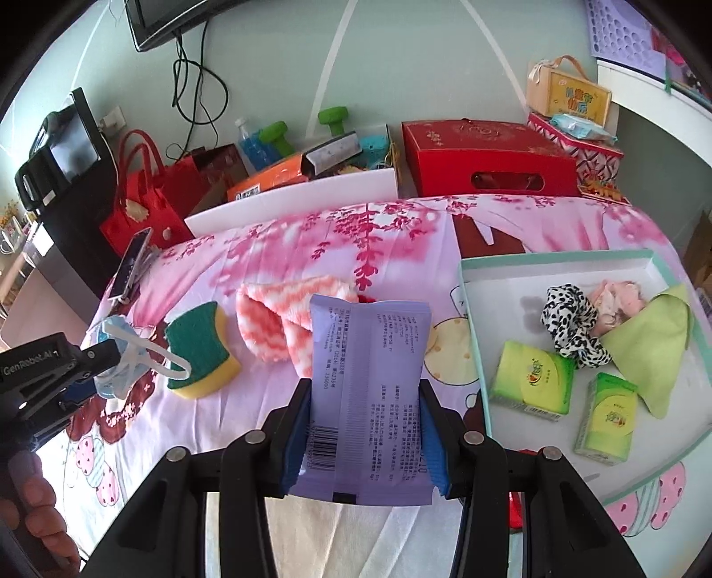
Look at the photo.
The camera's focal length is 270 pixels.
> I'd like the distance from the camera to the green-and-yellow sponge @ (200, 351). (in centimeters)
22.8 centimetres, roughly.
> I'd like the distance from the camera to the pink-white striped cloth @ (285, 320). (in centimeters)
22.0 centimetres, roughly.
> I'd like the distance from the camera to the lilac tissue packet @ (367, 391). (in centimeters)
10.7 centimetres, roughly.
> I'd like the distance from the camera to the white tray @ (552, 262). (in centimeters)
22.9 centimetres, roughly.
